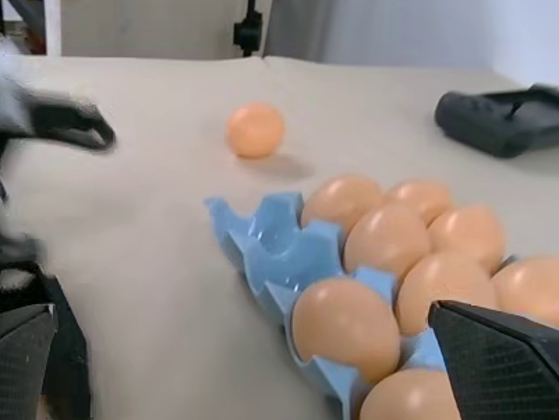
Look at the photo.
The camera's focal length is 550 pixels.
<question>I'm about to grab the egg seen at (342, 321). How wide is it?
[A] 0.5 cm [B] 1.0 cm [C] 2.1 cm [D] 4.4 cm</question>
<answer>D</answer>
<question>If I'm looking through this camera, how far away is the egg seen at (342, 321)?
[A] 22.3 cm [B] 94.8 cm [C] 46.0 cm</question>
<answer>A</answer>
